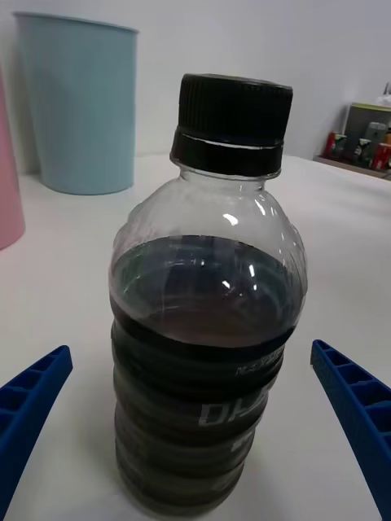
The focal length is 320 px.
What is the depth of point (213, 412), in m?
0.106
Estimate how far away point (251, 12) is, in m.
0.771
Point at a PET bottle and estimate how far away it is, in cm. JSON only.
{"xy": [208, 326], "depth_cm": 8.9}
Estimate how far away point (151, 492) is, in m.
0.141
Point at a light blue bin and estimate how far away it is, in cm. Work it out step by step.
Pixel: (77, 105)
Endpoints: (28, 103), (134, 105)
Apparent size = sqrt((134 - 28)**2 + (105 - 103)**2) = 106 px
Actual size ~ 14.8 cm
Depth = focal length * actual size / apparent size = 320 * 14.8 / 106 = 44.7 cm
